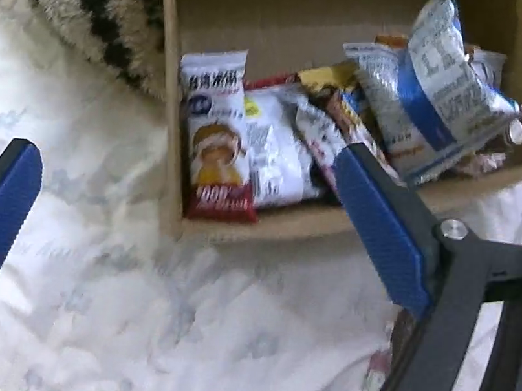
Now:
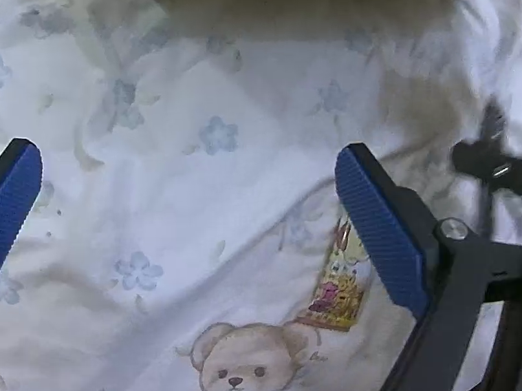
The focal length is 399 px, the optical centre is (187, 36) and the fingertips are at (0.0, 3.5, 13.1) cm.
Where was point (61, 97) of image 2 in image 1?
[135, 321]
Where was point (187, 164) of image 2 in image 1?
[238, 367]
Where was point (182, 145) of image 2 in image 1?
[234, 354]
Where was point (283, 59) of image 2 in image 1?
[321, 278]
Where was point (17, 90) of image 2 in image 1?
[98, 317]
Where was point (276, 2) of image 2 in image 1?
[314, 242]
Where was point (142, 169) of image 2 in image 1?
[202, 371]
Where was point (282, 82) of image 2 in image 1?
[319, 296]
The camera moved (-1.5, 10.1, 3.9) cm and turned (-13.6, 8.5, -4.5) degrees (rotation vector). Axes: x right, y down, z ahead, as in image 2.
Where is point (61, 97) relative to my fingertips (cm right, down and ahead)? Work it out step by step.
Same point in image 1: (135, 321)
Lens distortion: too large to triangulate
Depth by eye ≈ 21.0 cm
Right of the camera ≈ -6.9 cm
Down from the camera ≈ 3.4 cm
Offset = (right, down, depth) − fingertips = (-6.9, 3.4, 21.0) − (0.0, 3.5, 13.1) = (-6.9, -0.1, 7.9) cm
Would the fingertips close on that exact spot? no
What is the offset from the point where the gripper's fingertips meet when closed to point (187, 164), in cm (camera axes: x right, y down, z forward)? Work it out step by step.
Same point in image 1: (238, 367)
Lens distortion: too large to triangulate
Depth by eye ≈ 20.5 cm
Right of the camera ≈ 0.0 cm
Down from the camera ≈ 6.8 cm
Offset = (right, down, depth) − fingertips = (0.0, 6.8, 20.5) − (0.0, 3.5, 13.1) = (0.0, 3.3, 7.4) cm
Would the fingertips close on that exact spot? no
